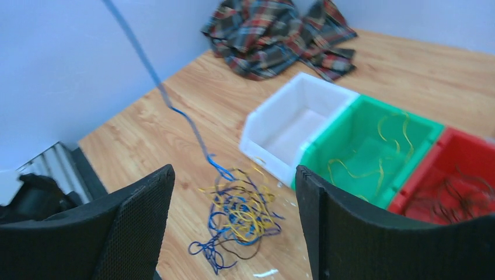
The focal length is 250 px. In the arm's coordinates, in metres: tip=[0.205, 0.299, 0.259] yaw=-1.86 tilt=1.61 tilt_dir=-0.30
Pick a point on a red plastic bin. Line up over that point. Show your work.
Red plastic bin: at (459, 158)
Where the gripper would land: (282, 278)
Offset right in the image ≈ 0.248 m
Offset up in the image ≈ 0.116 m
Image right, in the arm's axes = (cos(yaw), sin(yaw)) = (cos(-1.86), sin(-1.86)) = (-0.285, -0.958)
Image up, in the arm's axes = (-sin(yaw), cos(yaw)) = (0.958, -0.285)
Move = offset right × image right + offset up × image up = 0.248 × (-0.285, -0.958) + 0.116 × (0.958, -0.285) = (0.040, -0.271) m
Goal = tip + move = (0.205, 0.299) + (0.040, -0.271) = (0.245, 0.028) m
Distance to move = √(0.040² + (-0.271)²) = 0.274 m
Lined up before moving (within 0.02 m)? 0.274 ≥ 0.02, so no
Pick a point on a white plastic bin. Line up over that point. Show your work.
White plastic bin: at (286, 123)
Where the gripper would land: (282, 278)
Offset right in the image ≈ 0.034 m
Offset up in the image ≈ 0.272 m
Image right, in the arm's axes = (cos(yaw), sin(yaw)) = (cos(-1.86), sin(-1.86)) = (-0.285, -0.958)
Image up, in the arm's axes = (-sin(yaw), cos(yaw)) = (0.958, -0.285)
Move = offset right × image right + offset up × image up = 0.034 × (-0.285, -0.958) + 0.272 × (0.958, -0.285) = (0.251, -0.110) m
Goal = tip + move = (0.205, 0.299) + (0.251, -0.110) = (0.456, 0.189) m
Distance to move = √(0.251² + (-0.110)²) = 0.274 m
Lined up before moving (within 0.02 m)? 0.274 ≥ 0.02, so no
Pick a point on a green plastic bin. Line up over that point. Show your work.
Green plastic bin: at (351, 147)
Where the gripper would land: (282, 278)
Offset right in the image ≈ 0.137 m
Offset up in the image ≈ 0.193 m
Image right, in the arm's axes = (cos(yaw), sin(yaw)) = (cos(-1.86), sin(-1.86)) = (-0.285, -0.958)
Image up, in the arm's axes = (-sin(yaw), cos(yaw)) = (0.958, -0.285)
Move = offset right × image right + offset up × image up = 0.137 × (-0.285, -0.958) + 0.193 × (0.958, -0.285) = (0.146, -0.186) m
Goal = tip + move = (0.205, 0.299) + (0.146, -0.186) = (0.351, 0.113) m
Distance to move = √(0.146² + (-0.186)²) = 0.236 m
Lined up before moving (within 0.02 m)? 0.236 ≥ 0.02, so no
